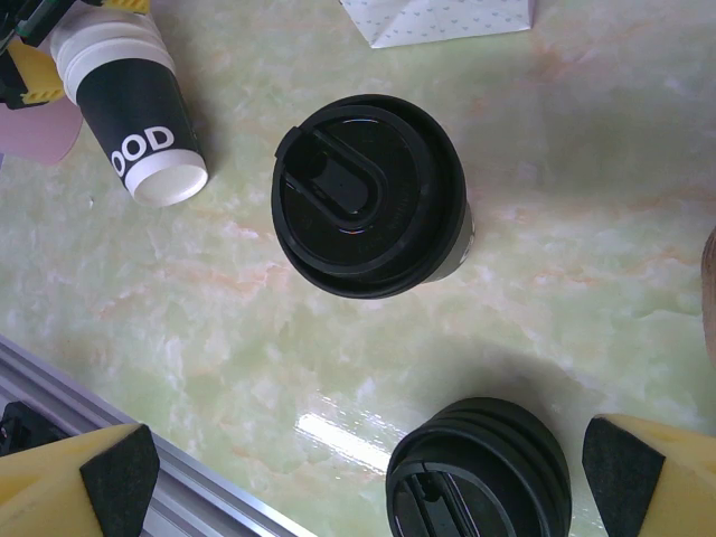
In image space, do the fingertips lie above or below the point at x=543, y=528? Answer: Above
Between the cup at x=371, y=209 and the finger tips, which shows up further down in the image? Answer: The finger tips
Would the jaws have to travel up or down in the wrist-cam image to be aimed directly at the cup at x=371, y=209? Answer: up
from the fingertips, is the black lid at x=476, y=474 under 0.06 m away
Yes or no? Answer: No
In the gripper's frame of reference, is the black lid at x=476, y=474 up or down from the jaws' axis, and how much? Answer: Down by 0.090 m
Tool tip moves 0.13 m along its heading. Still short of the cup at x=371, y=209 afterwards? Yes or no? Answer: No
